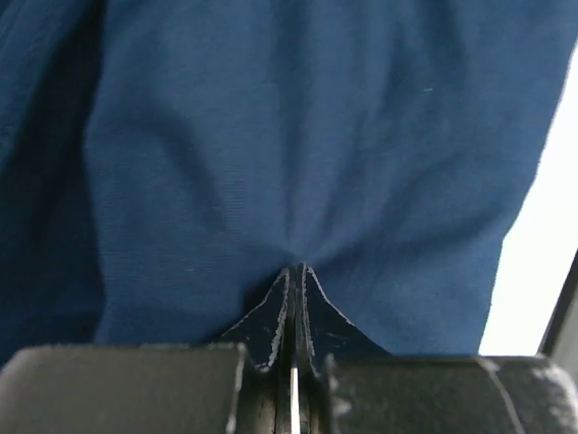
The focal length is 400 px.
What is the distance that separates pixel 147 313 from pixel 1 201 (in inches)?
1.85

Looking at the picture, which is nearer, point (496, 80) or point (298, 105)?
point (298, 105)

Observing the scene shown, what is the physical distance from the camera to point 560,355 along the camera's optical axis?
1.164 feet

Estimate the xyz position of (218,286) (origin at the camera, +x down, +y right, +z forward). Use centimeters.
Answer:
(2.2, -2.2, 12.7)

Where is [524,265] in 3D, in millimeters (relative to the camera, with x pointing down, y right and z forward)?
(35, 171, 284)

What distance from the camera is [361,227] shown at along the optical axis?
0.151 m

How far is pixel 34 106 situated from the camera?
9.9 cm

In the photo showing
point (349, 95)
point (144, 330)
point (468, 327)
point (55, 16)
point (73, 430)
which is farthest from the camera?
point (468, 327)

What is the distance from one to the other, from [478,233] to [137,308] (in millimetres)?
129

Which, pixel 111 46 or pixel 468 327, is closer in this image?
pixel 111 46

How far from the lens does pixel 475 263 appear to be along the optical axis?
0.529 feet

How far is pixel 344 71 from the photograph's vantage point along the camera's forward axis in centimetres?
13.7

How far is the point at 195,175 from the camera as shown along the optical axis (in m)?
0.118

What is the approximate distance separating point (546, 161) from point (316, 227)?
214 mm

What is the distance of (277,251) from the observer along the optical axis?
0.448 feet

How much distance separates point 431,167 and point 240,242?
0.081m

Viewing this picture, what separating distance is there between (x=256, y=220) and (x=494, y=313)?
221 millimetres

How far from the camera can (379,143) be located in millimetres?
149

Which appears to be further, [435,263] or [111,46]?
[435,263]

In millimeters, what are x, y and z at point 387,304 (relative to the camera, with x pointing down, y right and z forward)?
(34, 39, 154)

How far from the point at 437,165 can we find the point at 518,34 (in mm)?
64

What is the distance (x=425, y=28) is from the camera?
0.482ft

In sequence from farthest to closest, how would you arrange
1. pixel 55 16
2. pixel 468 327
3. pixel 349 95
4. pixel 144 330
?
pixel 468 327 > pixel 349 95 > pixel 144 330 > pixel 55 16
